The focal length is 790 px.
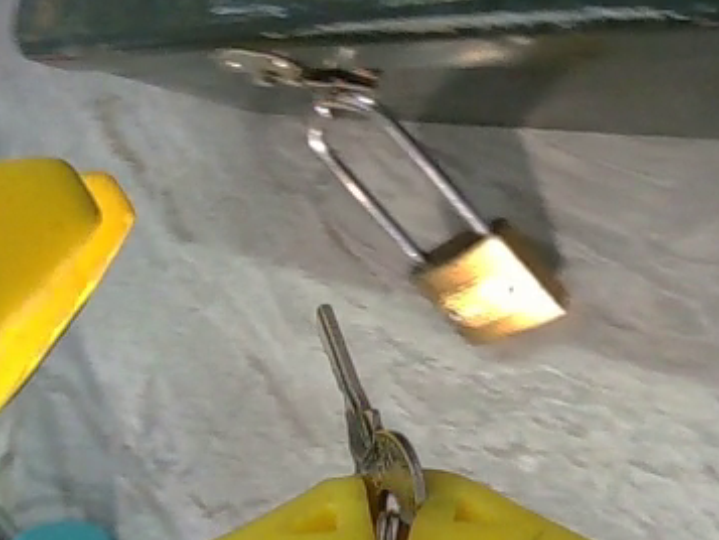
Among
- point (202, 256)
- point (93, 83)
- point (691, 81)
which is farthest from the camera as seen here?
point (93, 83)

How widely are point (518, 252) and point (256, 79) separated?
0.07 metres

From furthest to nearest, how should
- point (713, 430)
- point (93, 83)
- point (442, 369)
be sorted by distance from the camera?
point (93, 83) > point (442, 369) > point (713, 430)

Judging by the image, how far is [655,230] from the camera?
0.574ft

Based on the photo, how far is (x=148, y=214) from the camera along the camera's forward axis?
13.40 inches

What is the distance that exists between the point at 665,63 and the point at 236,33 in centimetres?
8.1

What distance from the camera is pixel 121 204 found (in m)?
0.20

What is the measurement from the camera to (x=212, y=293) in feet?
0.98

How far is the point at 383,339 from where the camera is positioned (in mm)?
233

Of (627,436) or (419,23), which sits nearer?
(419,23)

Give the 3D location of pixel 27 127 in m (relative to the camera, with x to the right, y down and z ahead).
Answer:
(-0.190, -0.082, 0.449)

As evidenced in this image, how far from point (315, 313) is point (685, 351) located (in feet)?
0.40

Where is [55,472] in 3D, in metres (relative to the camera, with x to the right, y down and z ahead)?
(-0.144, 0.095, 0.381)

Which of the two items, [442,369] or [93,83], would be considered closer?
[442,369]

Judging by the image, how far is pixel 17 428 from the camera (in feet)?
1.37

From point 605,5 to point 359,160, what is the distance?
0.16 meters

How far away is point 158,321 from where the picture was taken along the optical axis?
0.33 m

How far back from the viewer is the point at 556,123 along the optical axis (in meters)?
0.18

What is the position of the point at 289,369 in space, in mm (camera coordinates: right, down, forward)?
(-23, 33, 263)

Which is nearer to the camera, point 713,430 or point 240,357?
point 713,430

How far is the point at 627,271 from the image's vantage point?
17.9cm

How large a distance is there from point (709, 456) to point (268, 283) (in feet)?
0.52

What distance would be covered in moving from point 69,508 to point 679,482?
11.40 inches
